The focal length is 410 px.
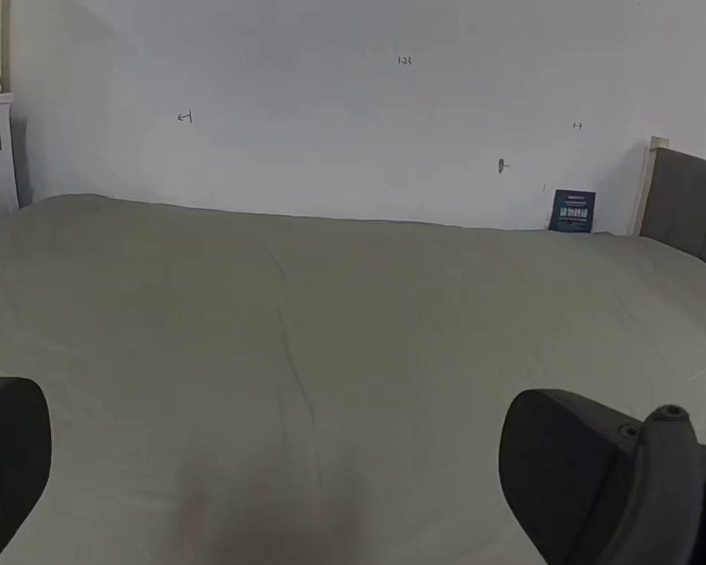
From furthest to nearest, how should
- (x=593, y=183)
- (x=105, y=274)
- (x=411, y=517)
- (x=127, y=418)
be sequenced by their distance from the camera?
(x=593, y=183) → (x=105, y=274) → (x=127, y=418) → (x=411, y=517)

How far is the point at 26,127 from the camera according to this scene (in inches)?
40.01

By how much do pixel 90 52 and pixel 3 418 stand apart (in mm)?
1356

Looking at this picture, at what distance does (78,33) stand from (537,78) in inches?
58.02

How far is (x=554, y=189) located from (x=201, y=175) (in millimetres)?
1146

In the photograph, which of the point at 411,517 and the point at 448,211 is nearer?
the point at 411,517

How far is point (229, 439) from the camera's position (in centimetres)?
41.7

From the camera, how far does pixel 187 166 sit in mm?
1128

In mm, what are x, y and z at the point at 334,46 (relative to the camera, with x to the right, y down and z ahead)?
(-34, -652, 1004)

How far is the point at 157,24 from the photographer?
3.023ft

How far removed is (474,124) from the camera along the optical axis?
113.4cm

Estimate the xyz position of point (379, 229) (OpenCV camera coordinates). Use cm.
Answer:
(7.2, -13.9, 108.6)

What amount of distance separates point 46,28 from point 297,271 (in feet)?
3.852

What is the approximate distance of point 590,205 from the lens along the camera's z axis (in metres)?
1.276

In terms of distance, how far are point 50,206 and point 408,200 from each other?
1.084 m

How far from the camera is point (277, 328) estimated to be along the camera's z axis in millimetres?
621

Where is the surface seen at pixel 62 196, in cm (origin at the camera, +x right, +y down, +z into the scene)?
(-91.5, -24.2, 104.2)

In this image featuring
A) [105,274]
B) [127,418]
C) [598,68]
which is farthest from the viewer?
[598,68]

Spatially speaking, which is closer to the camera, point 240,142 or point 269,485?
point 269,485

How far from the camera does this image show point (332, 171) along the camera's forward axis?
3.822 feet

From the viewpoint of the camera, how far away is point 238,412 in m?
0.454

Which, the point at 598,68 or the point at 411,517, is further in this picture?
the point at 598,68

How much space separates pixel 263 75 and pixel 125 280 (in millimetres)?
712
